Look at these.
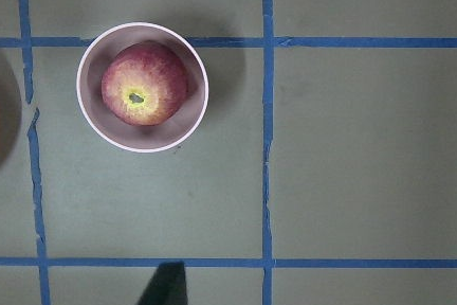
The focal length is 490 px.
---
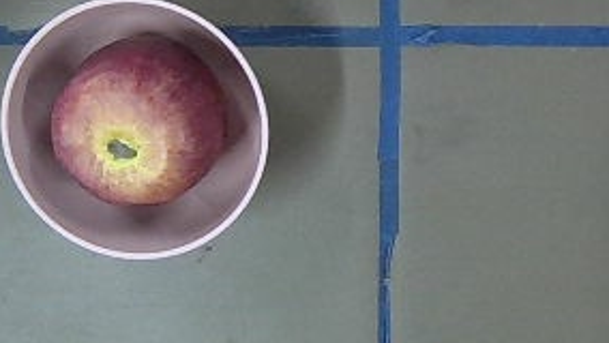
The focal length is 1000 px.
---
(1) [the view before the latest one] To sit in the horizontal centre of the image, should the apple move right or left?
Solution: right
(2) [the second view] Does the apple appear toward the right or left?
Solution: left
